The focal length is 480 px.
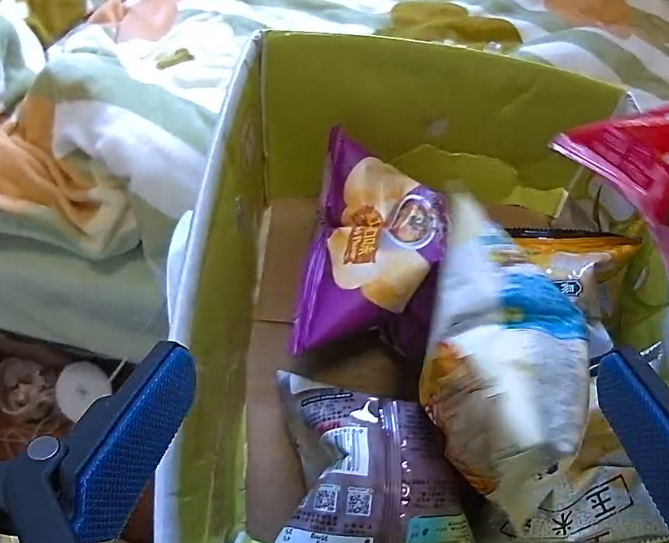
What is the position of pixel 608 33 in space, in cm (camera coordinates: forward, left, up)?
(72.6, -51.9, 45.0)

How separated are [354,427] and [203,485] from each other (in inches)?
2.82

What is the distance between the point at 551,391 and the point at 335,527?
103mm

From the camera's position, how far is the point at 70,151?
1.553 ft

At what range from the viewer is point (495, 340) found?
0.183 meters

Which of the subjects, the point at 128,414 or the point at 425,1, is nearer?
the point at 128,414

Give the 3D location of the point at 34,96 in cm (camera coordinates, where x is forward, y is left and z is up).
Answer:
(48.4, 38.4, 20.0)

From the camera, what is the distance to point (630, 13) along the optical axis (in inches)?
31.87

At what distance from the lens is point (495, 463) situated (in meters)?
0.169

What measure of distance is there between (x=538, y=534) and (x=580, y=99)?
268mm

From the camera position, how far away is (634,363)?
0.091 m

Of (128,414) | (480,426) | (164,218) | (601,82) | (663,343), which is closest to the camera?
(128,414)

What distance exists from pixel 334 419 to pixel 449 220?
0.115m

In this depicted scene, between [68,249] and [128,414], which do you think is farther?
[68,249]

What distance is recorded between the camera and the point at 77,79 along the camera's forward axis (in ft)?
1.457

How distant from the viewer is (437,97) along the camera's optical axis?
0.285 metres

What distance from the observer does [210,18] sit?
0.698 m
